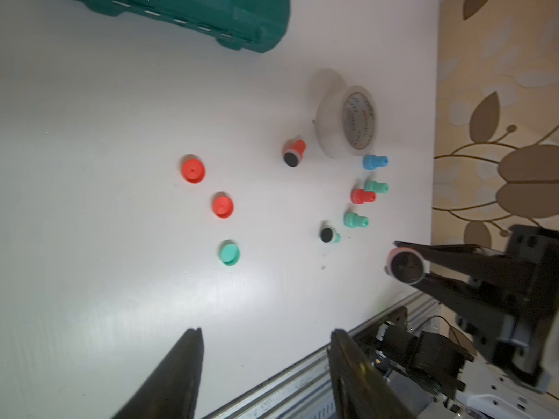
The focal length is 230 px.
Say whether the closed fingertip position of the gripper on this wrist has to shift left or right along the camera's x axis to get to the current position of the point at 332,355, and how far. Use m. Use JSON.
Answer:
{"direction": "right", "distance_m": 0.026}

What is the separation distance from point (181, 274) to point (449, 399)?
46.8 centimetres

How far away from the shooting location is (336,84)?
0.395m

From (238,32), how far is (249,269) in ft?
0.872

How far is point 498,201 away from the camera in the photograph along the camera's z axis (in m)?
0.602

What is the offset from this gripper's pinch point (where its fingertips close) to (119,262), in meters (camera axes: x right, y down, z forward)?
(-0.158, 0.001, 0.133)

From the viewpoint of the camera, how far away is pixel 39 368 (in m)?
0.197

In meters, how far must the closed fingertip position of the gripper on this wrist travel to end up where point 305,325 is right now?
0.326

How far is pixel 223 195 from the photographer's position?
0.290 metres

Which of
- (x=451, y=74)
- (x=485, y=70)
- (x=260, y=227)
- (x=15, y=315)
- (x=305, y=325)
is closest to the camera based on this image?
(x=15, y=315)

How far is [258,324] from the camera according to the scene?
0.335 m

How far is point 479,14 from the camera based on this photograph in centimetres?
59.2

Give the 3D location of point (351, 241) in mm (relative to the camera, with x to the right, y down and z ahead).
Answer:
(134, 56, 448)

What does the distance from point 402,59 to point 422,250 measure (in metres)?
0.458

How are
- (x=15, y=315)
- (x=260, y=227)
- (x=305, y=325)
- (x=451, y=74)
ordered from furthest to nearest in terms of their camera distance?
(x=451, y=74)
(x=305, y=325)
(x=260, y=227)
(x=15, y=315)

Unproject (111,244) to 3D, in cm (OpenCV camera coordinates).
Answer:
(-16.8, 3.3, 22.3)

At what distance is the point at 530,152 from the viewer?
1.810 ft

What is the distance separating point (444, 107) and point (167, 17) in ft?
2.375

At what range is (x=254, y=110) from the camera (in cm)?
30.8

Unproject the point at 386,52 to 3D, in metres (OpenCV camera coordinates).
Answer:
(0.208, -0.288, 0.470)

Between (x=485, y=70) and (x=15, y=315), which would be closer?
(x=15, y=315)

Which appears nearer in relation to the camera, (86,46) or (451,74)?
(86,46)

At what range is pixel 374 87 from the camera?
0.456m

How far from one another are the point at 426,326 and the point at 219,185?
0.695 m

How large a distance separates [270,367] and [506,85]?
761 millimetres

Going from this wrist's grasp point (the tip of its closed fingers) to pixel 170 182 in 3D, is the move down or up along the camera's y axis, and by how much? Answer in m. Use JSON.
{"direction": "up", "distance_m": 0.079}
